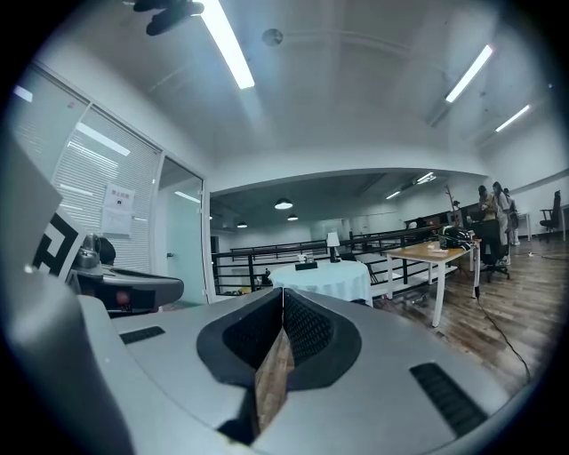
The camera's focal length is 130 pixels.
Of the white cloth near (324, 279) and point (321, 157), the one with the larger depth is point (321, 157).
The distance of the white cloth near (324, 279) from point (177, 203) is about 2.7 meters.
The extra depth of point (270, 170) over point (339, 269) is 1.0 meters.
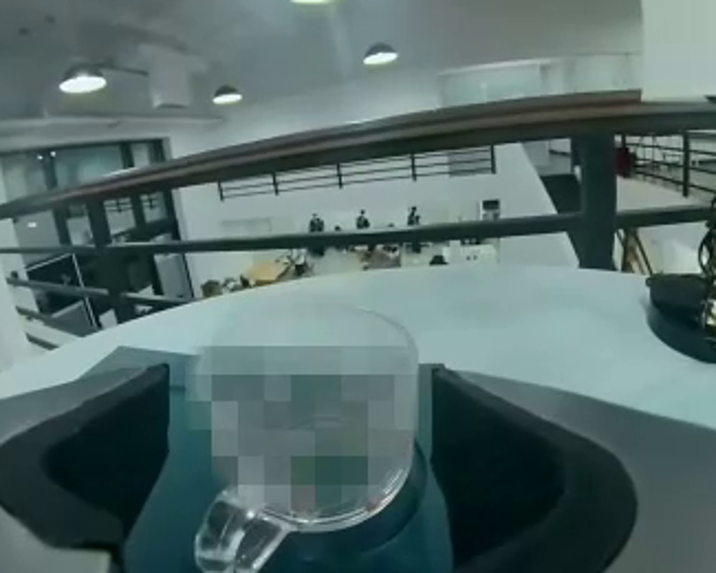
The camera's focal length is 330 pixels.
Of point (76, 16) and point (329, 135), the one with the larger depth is point (76, 16).
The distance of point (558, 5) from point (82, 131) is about 7.4 meters.
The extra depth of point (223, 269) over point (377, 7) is 2.6 meters.
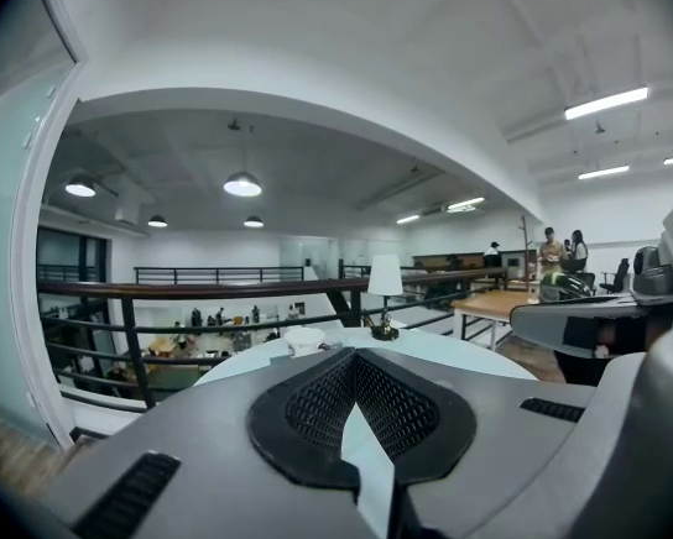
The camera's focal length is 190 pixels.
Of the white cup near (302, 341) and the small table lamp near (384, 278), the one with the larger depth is the small table lamp.
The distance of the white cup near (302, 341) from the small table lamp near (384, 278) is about 0.5 meters.
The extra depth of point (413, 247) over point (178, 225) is 2.4 meters.
